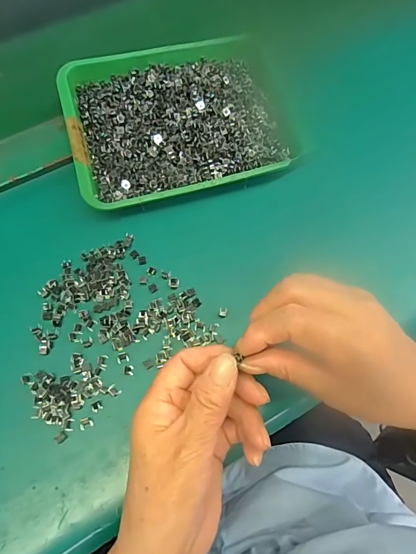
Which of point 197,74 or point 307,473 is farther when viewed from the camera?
point 307,473

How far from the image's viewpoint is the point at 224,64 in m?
0.393

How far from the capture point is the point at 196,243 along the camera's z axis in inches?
13.08

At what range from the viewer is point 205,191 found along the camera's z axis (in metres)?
0.337

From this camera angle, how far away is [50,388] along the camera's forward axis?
0.282m

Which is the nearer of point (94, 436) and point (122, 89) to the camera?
point (94, 436)

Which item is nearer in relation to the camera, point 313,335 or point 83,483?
point 313,335

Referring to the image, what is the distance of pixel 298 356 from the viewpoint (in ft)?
0.720

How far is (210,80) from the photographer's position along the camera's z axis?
0.375 meters

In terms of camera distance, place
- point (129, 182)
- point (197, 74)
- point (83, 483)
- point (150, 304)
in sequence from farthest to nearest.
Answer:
point (197, 74)
point (129, 182)
point (150, 304)
point (83, 483)

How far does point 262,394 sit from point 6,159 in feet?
1.053

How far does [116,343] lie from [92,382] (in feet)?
0.112

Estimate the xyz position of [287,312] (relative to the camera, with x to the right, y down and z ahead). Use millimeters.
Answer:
(42, 19, 202)

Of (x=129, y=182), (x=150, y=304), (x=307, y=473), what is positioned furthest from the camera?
(x=307, y=473)

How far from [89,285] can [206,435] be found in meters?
0.166

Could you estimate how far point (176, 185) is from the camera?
0.337m

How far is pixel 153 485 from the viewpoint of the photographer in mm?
200

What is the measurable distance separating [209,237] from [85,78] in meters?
0.213

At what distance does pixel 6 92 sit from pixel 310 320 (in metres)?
0.417

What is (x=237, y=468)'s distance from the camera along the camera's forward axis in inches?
19.41

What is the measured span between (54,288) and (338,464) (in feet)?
1.275

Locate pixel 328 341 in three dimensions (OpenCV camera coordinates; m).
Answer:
(0.062, 0.033, 0.194)

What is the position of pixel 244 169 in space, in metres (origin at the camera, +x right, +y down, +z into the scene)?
(0.034, -0.099, 0.348)
